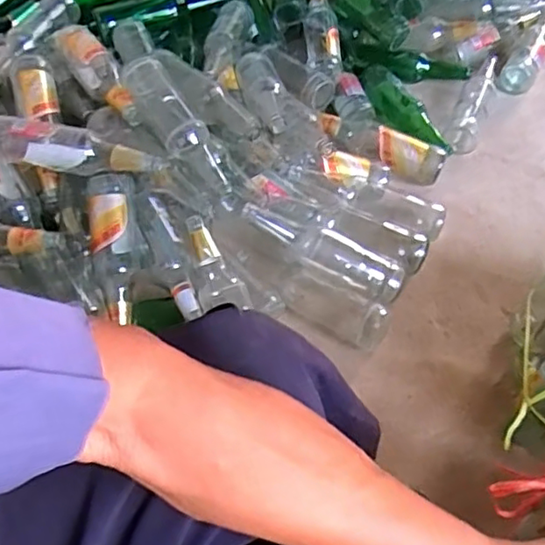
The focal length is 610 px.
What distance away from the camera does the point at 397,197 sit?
102.8cm

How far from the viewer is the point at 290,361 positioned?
0.378m

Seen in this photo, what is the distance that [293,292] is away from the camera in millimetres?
919

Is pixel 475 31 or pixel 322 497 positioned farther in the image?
pixel 475 31

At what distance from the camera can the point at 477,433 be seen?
0.809m

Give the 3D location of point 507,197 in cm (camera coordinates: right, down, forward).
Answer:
(40.5, -13.0, 102.7)

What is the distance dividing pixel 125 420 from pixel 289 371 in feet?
0.401

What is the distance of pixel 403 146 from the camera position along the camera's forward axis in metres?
1.012

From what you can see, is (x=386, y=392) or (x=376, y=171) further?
(x=376, y=171)

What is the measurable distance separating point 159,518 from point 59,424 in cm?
13.5

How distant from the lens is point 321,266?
0.910 m

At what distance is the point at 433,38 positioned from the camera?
116.3cm

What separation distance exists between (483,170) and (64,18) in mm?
794

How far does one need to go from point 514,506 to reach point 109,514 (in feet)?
1.214

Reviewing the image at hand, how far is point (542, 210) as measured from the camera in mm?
1012

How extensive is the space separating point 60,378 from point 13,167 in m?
0.746

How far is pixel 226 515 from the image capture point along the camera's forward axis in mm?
314

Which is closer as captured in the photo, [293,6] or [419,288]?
[419,288]

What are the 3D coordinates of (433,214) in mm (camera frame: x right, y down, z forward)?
(257, -94, 955)

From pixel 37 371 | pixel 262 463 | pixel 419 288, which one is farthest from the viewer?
pixel 419 288

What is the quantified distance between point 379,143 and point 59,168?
51.3cm

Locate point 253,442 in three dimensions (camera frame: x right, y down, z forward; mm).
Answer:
(-9, 82, 299)

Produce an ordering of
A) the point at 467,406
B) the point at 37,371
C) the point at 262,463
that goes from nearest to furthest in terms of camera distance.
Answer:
the point at 37,371
the point at 262,463
the point at 467,406
